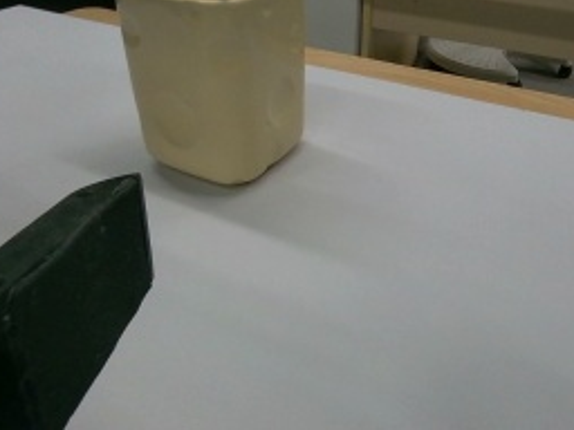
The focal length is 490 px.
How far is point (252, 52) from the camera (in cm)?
24.5
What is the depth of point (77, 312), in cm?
7.0
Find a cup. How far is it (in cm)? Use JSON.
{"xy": [214, 48], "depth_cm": 23.4}
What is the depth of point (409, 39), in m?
1.947
